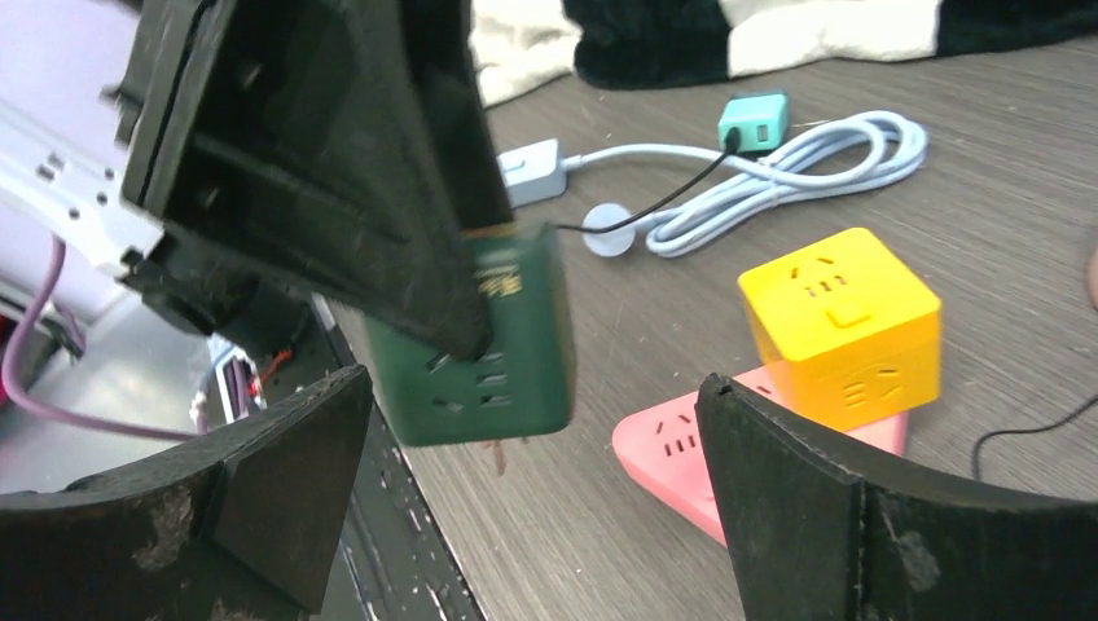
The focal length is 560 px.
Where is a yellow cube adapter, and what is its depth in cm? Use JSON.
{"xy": [844, 313], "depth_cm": 21.5}
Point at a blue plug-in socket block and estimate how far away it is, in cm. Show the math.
Position in the image: (756, 113)
Edges: (719, 121), (787, 121)
Apparent span = 787 - 719 = 68 px
True span: about 4.5 cm
Depth = focal length * true span / apparent span = 560 * 4.5 / 68 = 37.1 cm
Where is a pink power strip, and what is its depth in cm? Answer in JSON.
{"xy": [657, 443], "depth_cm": 28.3}
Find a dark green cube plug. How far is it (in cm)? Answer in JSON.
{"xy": [501, 397], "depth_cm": 15.4}
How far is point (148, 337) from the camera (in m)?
0.622
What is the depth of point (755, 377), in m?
0.282
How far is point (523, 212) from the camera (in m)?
0.475
